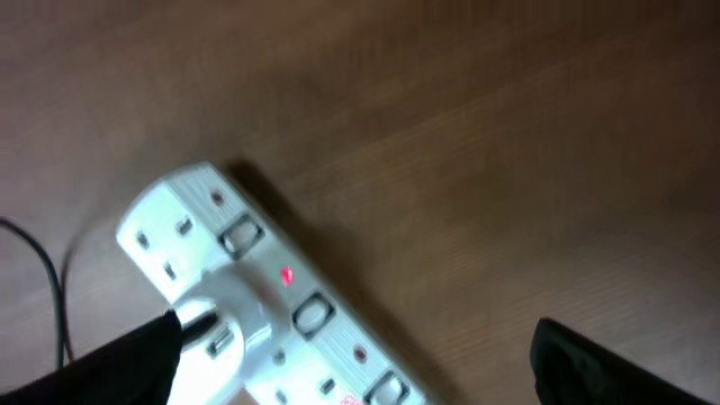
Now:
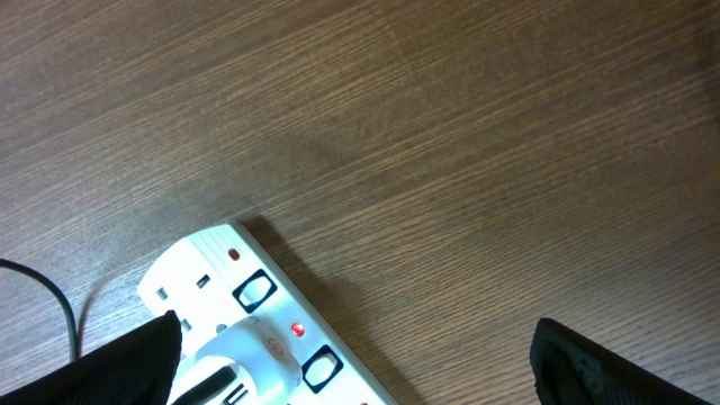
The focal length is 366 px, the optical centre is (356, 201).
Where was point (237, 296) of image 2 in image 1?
[222, 242]
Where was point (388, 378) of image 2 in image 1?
[383, 325]
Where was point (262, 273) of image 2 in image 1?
[248, 219]
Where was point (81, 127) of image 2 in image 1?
[46, 65]
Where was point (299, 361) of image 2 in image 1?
[289, 307]
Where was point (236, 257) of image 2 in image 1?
[220, 202]
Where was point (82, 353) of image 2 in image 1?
[67, 305]
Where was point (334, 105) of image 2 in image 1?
[323, 36]
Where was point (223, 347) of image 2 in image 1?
[208, 292]
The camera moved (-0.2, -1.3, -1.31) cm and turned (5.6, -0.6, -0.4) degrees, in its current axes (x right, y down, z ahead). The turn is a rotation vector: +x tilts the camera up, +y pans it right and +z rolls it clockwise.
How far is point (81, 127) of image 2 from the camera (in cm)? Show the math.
Match in image 1: (46, 65)
Lens distortion: small
With the camera's turn undone = (46, 65) rotated by (-5.6, 0.6, 0.4) degrees = (63, 103)
Disparity in y = 103 - 127 = -24 px
Pixels from centre = 103 - 201 = -98 px
Depth = (focal length × move down - pixels from centre × move ahead) / disparity = (366 × (-1.3) - (-98) × (-1.31)) / (-24) = (-475.8 - 128.38) / (-24) = -604.18 / (-24) = 25.2 cm
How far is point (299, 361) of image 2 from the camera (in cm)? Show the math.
Match in image 1: (289, 307)
Lens distortion: small
With the camera's turn undone = (289, 307) rotated by (-5.6, 0.6, 0.4) degrees = (290, 346)
Disparity in y = 346 - 361 = -15 px
Pixels from centre = 346 - 201 = 145 px
Depth = (focal length × move down - pixels from centre × move ahead) / disparity = (366 × (-1.3) - 145 × (-1.31)) / (-15) = (-475.8 - (-189.95)) / (-15) = -285.85 / (-15) = 19.1 cm
